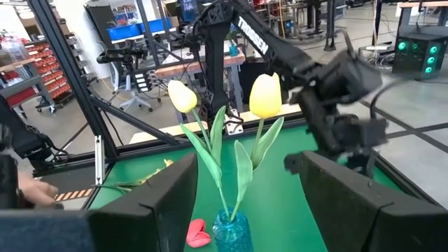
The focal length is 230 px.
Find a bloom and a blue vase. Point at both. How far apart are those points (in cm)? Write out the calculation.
Bloom: pixel (264, 99), depth ≈ 23.0 cm
Blue vase: pixel (231, 232), depth ≈ 30.5 cm
Gap across the image ≈ 17.4 cm
Depth gap = 30.5 - 23.0 = 7.5 cm
Straight-line distance = √(gap across the image² + depth gap²) = √(17.4² + 7.5²) = 18.9 cm
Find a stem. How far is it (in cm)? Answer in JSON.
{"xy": [227, 214], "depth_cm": 32.1}
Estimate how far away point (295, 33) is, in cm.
554.1
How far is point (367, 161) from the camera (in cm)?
36.0
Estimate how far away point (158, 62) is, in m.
2.154
